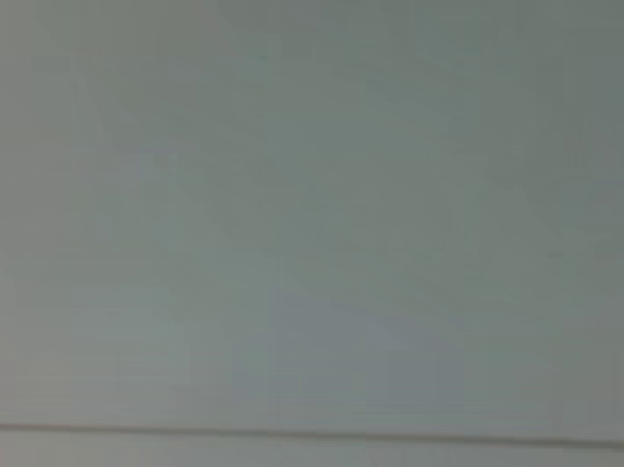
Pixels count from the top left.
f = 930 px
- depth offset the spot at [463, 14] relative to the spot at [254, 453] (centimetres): -19
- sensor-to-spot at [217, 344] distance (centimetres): 54
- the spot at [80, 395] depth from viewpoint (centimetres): 60
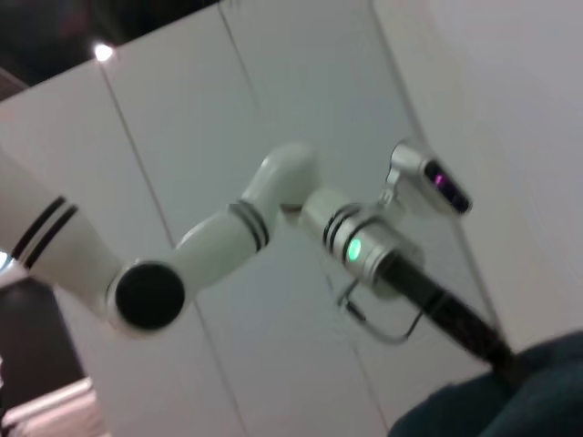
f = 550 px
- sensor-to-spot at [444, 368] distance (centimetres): 146
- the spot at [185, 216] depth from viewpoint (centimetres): 148
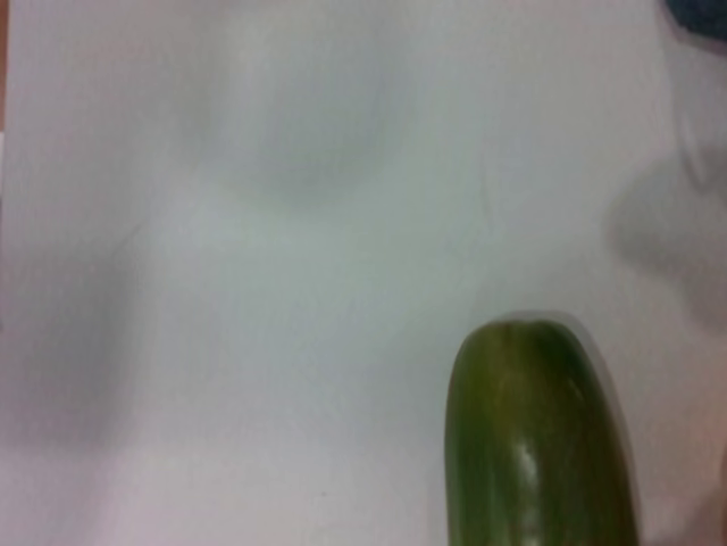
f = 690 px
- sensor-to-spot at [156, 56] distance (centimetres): 22
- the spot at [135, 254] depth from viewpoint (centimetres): 22
